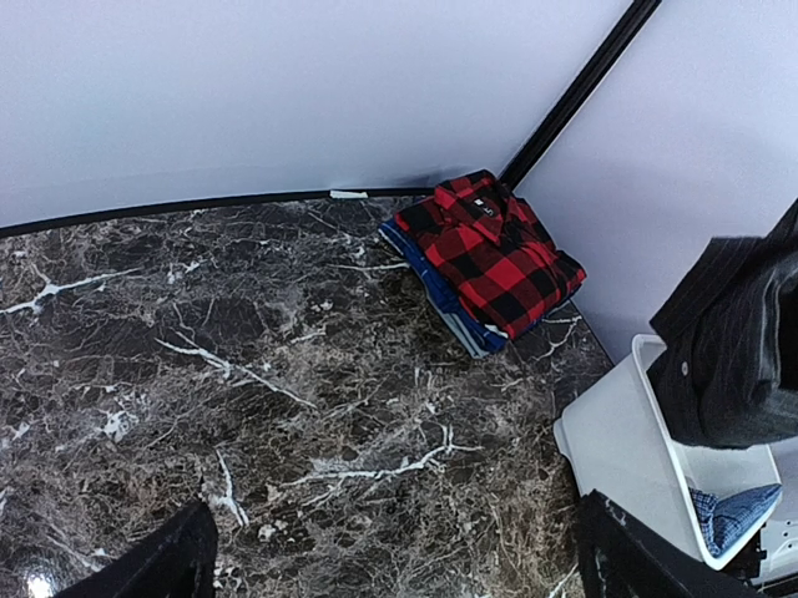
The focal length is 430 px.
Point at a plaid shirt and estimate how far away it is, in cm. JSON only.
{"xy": [478, 233], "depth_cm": 54.7}
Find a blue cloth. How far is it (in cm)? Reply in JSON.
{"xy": [725, 532], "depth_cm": 28.9}
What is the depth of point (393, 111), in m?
0.558
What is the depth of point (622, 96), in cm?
62.7
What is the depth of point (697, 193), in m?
0.564
